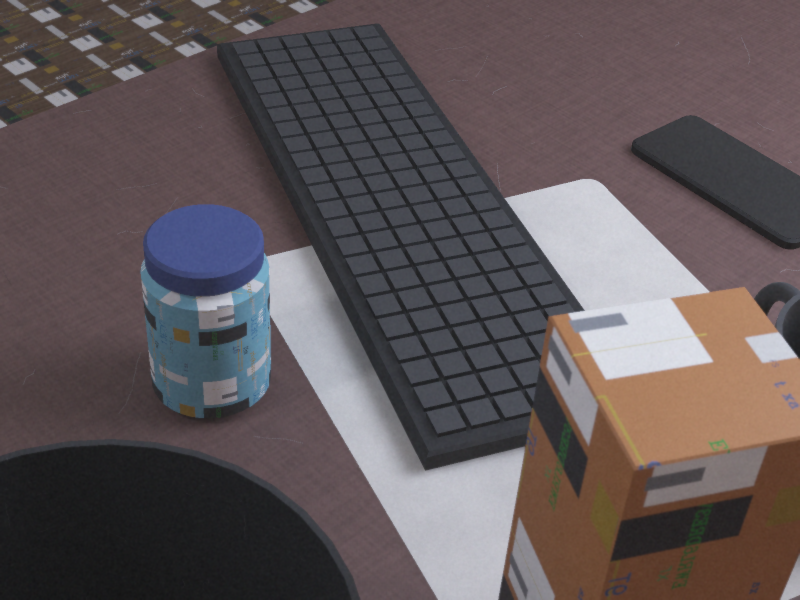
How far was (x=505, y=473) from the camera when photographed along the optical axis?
0.641m

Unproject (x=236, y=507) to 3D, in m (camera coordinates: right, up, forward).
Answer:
(-0.065, -0.082, 0.494)

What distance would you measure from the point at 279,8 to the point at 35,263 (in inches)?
82.46

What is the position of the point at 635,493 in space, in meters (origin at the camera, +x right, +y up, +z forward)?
(0.070, -0.058, 0.371)

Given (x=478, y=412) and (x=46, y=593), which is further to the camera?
(x=478, y=412)

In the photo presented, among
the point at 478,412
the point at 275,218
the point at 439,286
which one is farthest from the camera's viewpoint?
the point at 275,218

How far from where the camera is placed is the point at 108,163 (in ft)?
2.725

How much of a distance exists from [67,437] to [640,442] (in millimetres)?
366

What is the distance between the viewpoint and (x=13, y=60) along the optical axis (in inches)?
99.09

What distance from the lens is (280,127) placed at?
2.768 ft

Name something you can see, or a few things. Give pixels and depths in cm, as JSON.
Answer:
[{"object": "jar", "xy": [207, 310], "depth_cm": 60.2}]

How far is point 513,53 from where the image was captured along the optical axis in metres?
0.974

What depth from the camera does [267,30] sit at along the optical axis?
98.0 cm

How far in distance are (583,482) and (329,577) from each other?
0.368ft

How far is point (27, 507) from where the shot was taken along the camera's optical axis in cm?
49.9

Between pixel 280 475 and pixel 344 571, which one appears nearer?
pixel 344 571

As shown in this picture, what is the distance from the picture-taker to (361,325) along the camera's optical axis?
70.2 cm

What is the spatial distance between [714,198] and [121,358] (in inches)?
15.81
